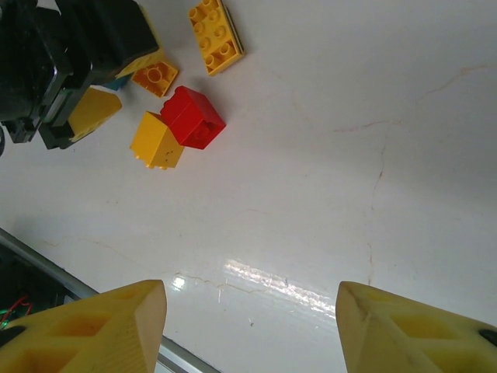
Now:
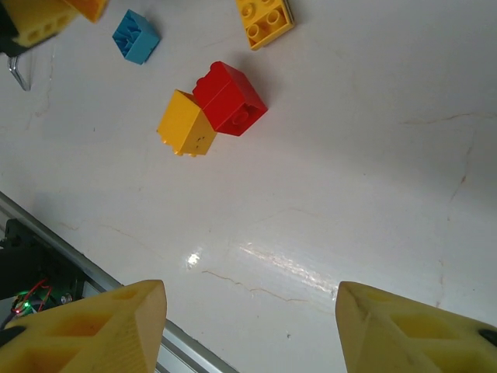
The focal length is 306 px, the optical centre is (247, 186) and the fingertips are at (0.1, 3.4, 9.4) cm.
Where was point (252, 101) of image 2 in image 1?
[211, 118]
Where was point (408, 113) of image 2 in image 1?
[336, 122]
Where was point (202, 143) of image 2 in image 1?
[170, 157]
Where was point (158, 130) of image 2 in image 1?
[131, 147]
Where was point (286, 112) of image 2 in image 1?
[241, 127]
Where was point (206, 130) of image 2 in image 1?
[173, 144]
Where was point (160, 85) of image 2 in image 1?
[133, 108]
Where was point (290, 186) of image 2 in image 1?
[247, 190]
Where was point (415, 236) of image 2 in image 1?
[348, 225]
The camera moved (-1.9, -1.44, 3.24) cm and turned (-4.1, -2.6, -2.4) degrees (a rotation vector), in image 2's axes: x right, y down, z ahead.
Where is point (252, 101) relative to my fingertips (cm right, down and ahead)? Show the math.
In image 1: (211, 118)
Lens distortion: small
Without the rotation = (211, 118) rotated by (4.1, 2.6, 2.4) degrees = (228, 94)
Shift in x = 228 - 252 = -24 px
Pixels from centre = 228 - 247 = -19 px
Depth = (focal length * move right - pixels from centre * move ahead) / shift = (306 * (-1.9) - (-19) * 3.24) / (-24) = (-581.4 - (-61.56)) / (-24) = -519.84 / (-24) = 21.7 cm
Right of the camera = (x - centre x) * depth / focal length = (252 - 247) * 21.7 / 306 = 0.4 cm
Down from the camera = (y - centre y) * depth / focal length = (101 - 186) * 21.7 / 306 = -6.0 cm
Offset = (right, down, depth) - fingertips = (0.4, -6.0, 21.7) - (0.1, 3.4, 9.4) = (0.3, -9.4, 12.3) cm
Is that point where the fingertips would close? no
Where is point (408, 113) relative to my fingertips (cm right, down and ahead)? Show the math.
In image 1: (336, 122)
Lens distortion: small
Without the rotation = (336, 122) rotated by (4.1, 2.6, 2.4) degrees = (356, 102)
Shift in x = 356 - 408 = -52 px
Pixels from centre = 356 - 247 = 109 px
Depth = (focal length * move right - pixels from centre * move ahead) / shift = (306 * (-1.9) - 109 * 3.24) / (-52) = (-581.4 - 353.16) / (-52) = -934.56 / (-52) = 18.0 cm
Right of the camera: about 9.6 cm
Down from the camera: about -4.4 cm
Offset = (right, down, depth) - fingertips = (9.6, -4.4, 18.0) - (0.1, 3.4, 9.4) = (9.5, -7.8, 8.6) cm
Is that point where the fingertips would close? no
